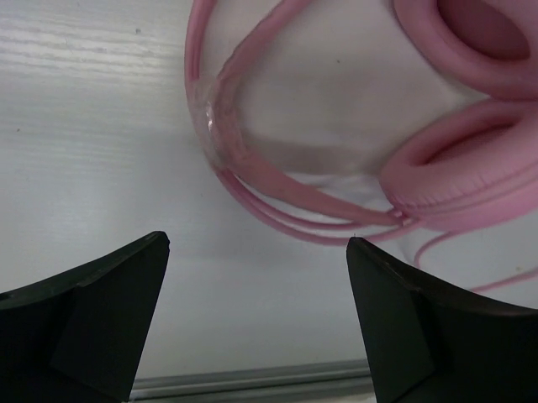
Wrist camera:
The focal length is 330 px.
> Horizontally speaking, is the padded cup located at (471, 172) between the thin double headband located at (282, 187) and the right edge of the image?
yes
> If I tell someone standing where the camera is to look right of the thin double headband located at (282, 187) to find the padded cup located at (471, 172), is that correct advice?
yes
